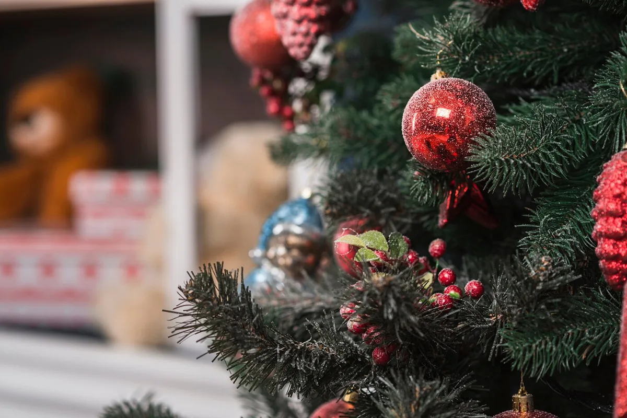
Give me a length estimate for the blurred teddy bear near x=220, y=229. (in m) Roughly is fine. Answer: 0.4
Depth estimate for the blurred teddy bear near x=220, y=229, please. (in m) Roughly is fine. Answer: 1.3
What's farther from the viewpoint: the red and white striped gift box near x=115, y=187 or the blue glass ornament near x=291, y=216? Answer: red and white striped gift box
